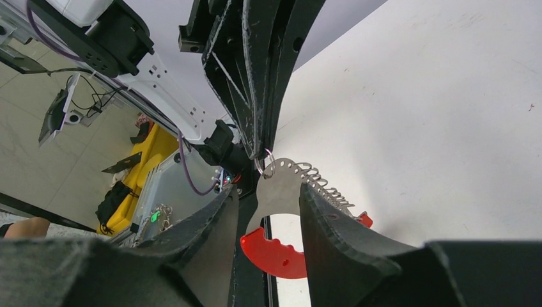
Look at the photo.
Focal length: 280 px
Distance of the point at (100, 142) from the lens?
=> approximately 291.7 centimeters
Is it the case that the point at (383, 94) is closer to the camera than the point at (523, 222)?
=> no
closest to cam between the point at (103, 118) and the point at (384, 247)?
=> the point at (384, 247)
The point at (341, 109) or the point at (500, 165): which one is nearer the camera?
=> the point at (500, 165)
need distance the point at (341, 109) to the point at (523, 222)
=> approximately 34.8 centimeters
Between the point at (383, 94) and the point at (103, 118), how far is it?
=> approximately 331.5 centimeters
